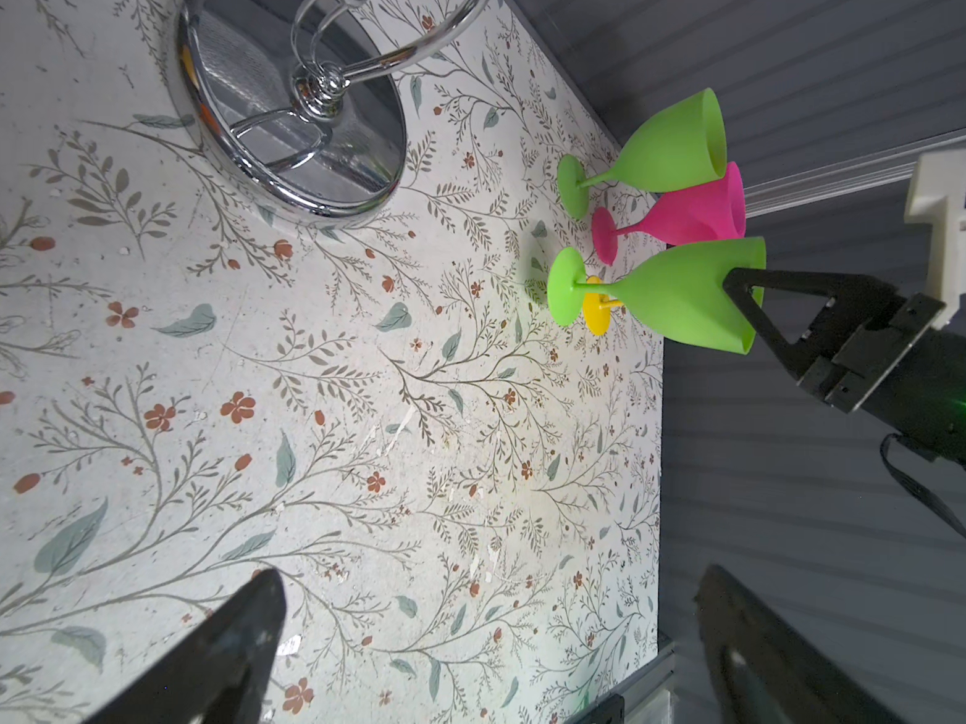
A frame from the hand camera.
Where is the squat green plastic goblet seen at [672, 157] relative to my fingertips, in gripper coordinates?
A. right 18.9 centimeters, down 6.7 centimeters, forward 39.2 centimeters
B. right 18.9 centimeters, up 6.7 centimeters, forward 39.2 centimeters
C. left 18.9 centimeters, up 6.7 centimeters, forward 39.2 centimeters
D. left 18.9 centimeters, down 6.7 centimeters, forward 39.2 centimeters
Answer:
B
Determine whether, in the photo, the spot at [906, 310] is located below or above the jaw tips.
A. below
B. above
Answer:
B
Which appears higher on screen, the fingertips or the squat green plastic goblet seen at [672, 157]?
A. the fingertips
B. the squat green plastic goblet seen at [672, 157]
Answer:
B
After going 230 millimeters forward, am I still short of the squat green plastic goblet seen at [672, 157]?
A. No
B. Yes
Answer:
B
